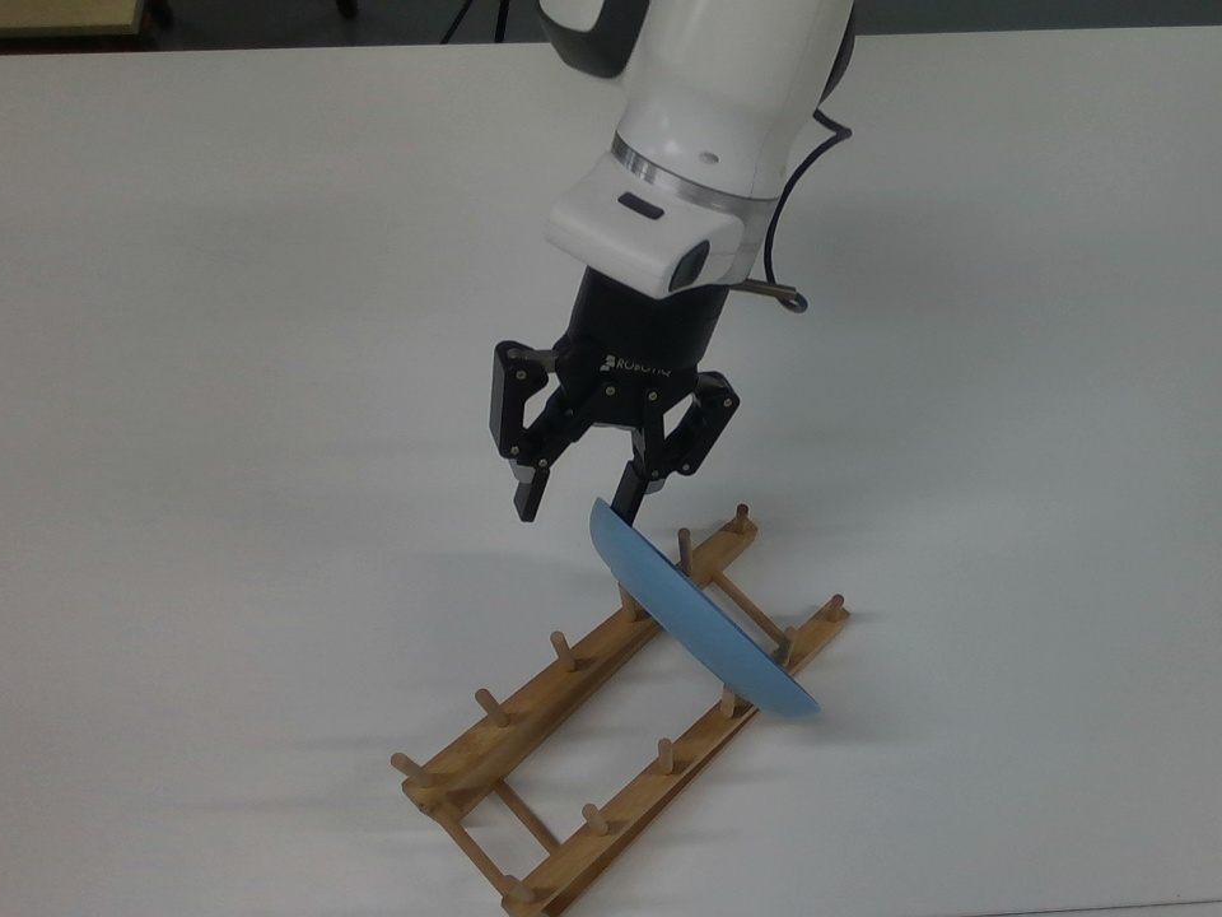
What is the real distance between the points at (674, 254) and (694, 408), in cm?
16.2
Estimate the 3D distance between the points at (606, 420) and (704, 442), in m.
0.064
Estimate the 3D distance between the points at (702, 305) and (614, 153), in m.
0.085
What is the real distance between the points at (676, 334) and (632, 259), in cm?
8.0
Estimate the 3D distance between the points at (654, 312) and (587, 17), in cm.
14.3
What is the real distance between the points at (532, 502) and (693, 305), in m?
0.154
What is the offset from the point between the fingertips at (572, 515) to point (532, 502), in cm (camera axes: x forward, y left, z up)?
-3.1, 1.7, 0.9
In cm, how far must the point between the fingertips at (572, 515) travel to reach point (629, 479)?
4.0
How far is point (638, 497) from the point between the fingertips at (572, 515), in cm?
4.1
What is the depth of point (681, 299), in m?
0.566
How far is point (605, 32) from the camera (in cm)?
53.8
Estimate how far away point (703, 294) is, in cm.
57.2
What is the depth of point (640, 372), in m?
0.615
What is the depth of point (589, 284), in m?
0.581
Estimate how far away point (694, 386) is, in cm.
63.5
